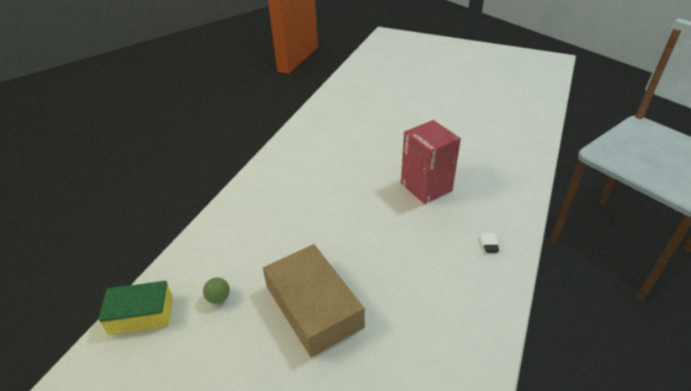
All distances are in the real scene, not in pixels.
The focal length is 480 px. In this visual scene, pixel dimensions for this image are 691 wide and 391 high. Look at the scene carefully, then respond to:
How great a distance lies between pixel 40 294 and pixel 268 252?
61.67 inches

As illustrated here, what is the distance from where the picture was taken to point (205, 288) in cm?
71.4

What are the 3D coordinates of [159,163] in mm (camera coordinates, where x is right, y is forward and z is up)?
(-982, 2537, 167)

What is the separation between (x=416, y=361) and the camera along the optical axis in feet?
2.143

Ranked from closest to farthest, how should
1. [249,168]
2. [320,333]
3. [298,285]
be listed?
[320,333], [298,285], [249,168]

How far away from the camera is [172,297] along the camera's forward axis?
0.739 metres

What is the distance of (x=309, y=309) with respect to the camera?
2.178 feet

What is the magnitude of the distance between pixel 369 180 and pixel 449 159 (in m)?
0.172

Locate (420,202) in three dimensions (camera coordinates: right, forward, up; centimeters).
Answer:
(14.0, 89.5, -1.3)

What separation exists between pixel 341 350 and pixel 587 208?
1.893 m

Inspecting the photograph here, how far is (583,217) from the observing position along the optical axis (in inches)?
84.55

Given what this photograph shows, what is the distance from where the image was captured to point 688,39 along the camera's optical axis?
1663mm

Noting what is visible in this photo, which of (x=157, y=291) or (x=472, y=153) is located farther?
(x=472, y=153)

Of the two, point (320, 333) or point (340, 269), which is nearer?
point (320, 333)

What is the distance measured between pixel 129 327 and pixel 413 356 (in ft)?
1.341

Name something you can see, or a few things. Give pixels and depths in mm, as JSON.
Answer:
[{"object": "plug", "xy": [490, 243], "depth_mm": 800}, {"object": "box", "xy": [429, 161], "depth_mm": 823}, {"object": "sponge", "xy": [136, 307], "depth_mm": 685}]

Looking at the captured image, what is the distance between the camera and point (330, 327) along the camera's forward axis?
643 millimetres

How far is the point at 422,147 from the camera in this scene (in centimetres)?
82.5
